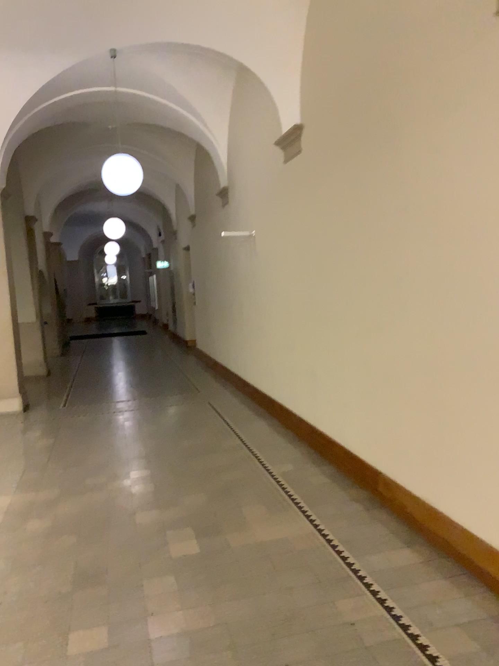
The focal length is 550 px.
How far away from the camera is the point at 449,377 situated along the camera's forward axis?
3.37m

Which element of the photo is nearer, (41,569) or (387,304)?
(41,569)

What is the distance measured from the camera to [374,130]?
13.2ft

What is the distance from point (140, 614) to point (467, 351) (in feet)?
7.65

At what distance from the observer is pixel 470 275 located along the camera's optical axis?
3119 mm

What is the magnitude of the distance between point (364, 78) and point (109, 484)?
396 centimetres

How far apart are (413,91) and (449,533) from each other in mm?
2775

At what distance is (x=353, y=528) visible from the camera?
152 inches

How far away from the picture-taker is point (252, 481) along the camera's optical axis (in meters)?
4.81

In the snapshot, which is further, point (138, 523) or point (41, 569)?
point (138, 523)

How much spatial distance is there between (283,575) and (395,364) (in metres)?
1.64

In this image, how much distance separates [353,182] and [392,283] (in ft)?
3.19

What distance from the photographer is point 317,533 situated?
149 inches

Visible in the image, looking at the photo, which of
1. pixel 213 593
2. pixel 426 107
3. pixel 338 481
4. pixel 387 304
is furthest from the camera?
pixel 338 481

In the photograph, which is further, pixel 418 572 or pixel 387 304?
pixel 387 304

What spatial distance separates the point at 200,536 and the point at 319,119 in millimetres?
3568

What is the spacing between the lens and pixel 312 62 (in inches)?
196

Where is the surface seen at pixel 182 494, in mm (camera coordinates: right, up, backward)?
(-555, -1405, -4598)

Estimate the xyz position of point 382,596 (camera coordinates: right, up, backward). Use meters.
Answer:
(0.73, -1.47, -3.01)

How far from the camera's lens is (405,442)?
12.9ft

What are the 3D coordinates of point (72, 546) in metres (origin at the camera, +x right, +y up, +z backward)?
(-1.21, -1.52, -3.80)

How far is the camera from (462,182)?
3.11m

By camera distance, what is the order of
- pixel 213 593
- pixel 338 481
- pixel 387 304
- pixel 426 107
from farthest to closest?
pixel 338 481, pixel 387 304, pixel 426 107, pixel 213 593
